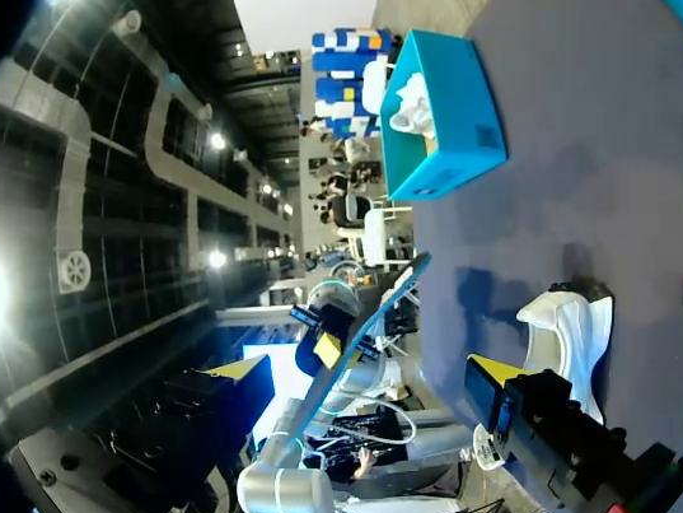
### Compare the depth of the insole at (x=571, y=336) and point (x=215, y=68). Which is farther?
point (x=215, y=68)

### Is it point (x=562, y=236) or point (x=225, y=185) that's farther from the camera?
point (x=225, y=185)

### Estimate the real-world distance between point (x=171, y=102) and the insole at (x=571, y=336). Answer in cm.
639

### How far off is point (x=402, y=452) from whoever took this picture (cm)?
130

### In the actual world, point (x=215, y=68) is how far from point (x=592, y=243) (cm)?
736

